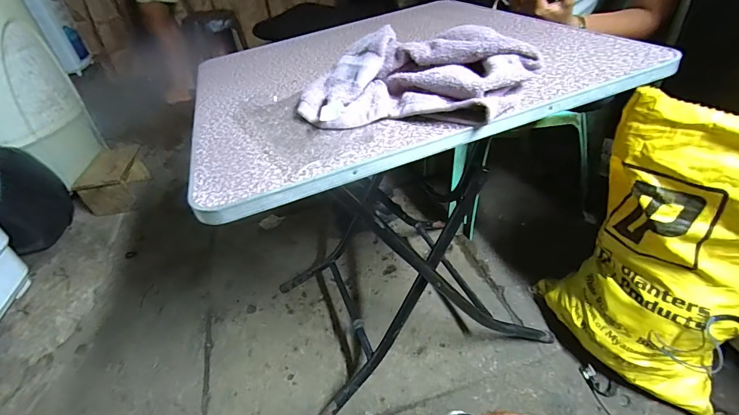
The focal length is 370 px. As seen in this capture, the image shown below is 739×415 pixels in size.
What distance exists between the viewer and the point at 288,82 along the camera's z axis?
1.924 feet

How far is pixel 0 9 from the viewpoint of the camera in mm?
1279

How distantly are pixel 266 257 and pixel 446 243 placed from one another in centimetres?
74.5

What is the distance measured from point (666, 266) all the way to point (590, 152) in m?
0.52

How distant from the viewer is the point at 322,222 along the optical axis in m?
1.29

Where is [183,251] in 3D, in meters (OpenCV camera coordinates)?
(-0.645, 0.154, 1.292)

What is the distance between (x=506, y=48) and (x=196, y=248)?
121.8 centimetres

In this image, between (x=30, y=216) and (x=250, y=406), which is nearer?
(x=250, y=406)

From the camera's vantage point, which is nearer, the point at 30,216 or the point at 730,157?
the point at 730,157

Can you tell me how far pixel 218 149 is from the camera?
0.43 m

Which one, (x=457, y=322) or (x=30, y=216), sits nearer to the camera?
(x=457, y=322)

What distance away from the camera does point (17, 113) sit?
134.5 centimetres

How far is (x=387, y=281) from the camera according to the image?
1.11 m

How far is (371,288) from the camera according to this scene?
1.09 meters

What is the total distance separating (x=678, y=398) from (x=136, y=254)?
154.6 centimetres

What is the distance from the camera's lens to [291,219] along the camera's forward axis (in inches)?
53.15

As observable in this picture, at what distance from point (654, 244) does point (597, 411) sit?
38.9 centimetres

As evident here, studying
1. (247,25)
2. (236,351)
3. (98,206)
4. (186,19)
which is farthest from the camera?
(247,25)

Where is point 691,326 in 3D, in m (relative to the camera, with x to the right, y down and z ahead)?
(0.587, 0.217, 0.680)

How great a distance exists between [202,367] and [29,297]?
73.5cm

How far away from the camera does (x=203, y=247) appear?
1310 mm

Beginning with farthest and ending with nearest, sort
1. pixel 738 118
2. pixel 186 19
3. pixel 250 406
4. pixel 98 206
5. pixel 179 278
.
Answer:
pixel 186 19 → pixel 98 206 → pixel 179 278 → pixel 250 406 → pixel 738 118

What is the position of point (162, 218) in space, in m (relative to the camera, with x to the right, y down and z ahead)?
(-0.771, 0.042, 1.387)
